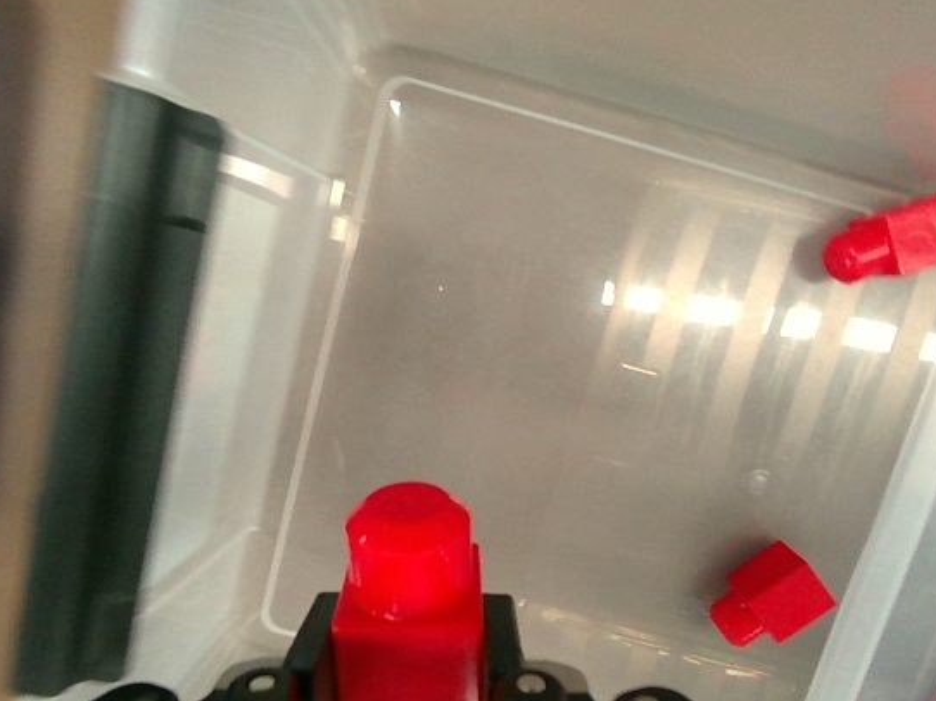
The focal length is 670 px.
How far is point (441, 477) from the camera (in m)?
0.368
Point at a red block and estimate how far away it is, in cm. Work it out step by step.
Position in the image: (408, 618)
Edges: (334, 621), (482, 621)
Span in pixels = 482 − 334 = 148 px
Actual span ≈ 3.0 cm
Distance from the camera = focal length × actual span / span in pixels = 670 × 3.0 / 148 = 13.6 cm
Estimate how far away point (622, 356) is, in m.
0.355
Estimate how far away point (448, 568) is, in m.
0.134
